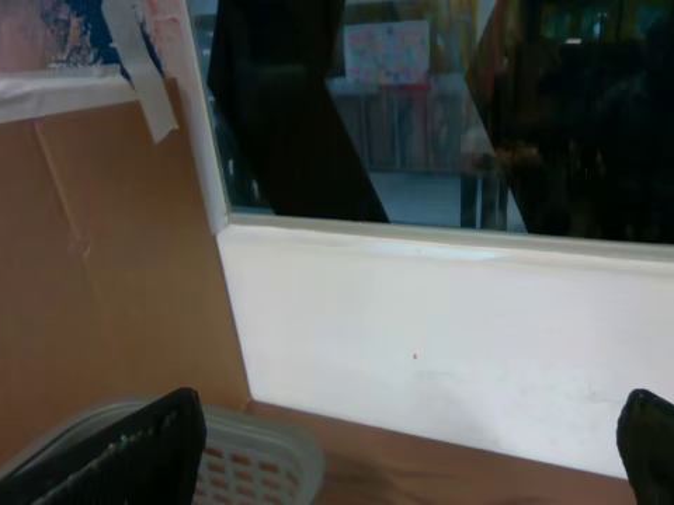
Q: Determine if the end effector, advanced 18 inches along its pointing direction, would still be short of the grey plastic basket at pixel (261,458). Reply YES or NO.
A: NO
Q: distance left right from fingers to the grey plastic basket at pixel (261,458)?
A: 149 millimetres to the left
